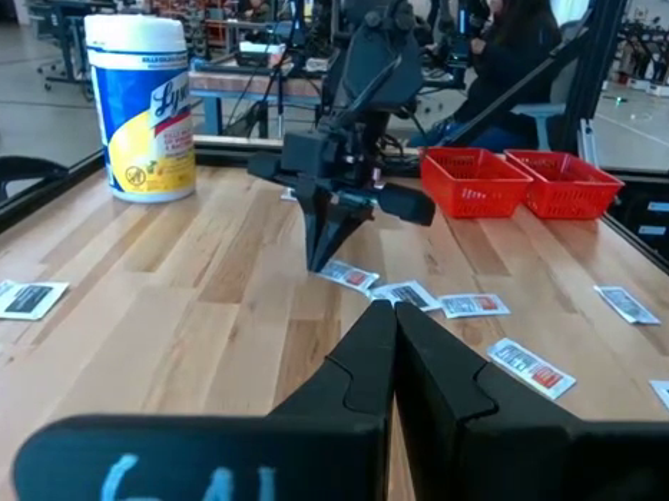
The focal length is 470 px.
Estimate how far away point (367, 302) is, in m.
0.422
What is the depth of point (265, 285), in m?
0.436
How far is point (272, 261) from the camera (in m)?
0.480
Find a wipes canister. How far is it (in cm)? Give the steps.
Location: (135, 43)
Endpoints: (133, 17), (152, 200)
Span in the image = √((152 - 133)² + (200 - 17)²) = 184 px
True span ≈ 20.8 cm
Depth = focal length · true span / span in the image = 470 · 20.8 / 184 = 53.1 cm
